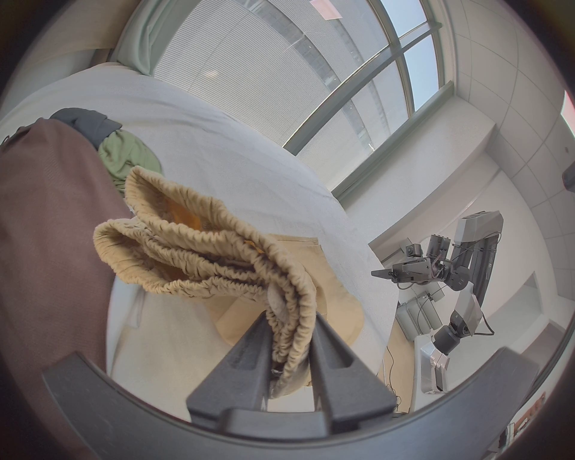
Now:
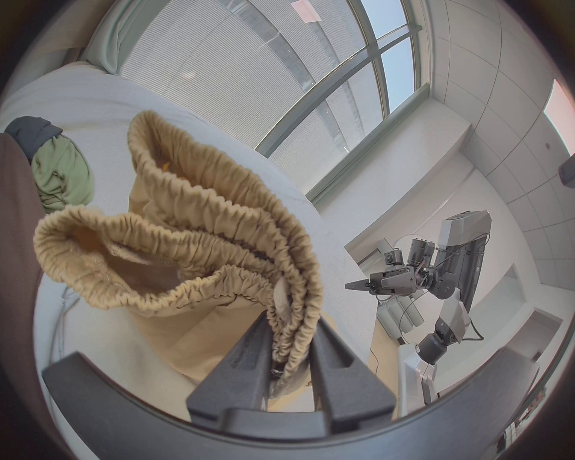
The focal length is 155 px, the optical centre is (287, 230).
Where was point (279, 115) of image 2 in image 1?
[306, 113]
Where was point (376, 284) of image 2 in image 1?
[398, 273]
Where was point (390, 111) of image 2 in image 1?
[415, 109]
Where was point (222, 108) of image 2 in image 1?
[252, 108]
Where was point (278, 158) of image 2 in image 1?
[305, 155]
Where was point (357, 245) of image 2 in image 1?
[381, 243]
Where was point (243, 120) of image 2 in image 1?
[272, 119]
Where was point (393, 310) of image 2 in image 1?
[411, 310]
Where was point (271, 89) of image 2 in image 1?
[298, 89]
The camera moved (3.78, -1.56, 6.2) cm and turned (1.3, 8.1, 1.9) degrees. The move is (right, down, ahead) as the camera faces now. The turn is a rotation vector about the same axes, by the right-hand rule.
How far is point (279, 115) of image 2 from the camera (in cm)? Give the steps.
Same point in image 1: (306, 113)
Lens distortion: too large to triangulate
Depth: about 120.7 cm
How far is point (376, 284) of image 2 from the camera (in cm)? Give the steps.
Same point in image 1: (398, 273)
Lens distortion: too large to triangulate
Depth: about 29.7 cm
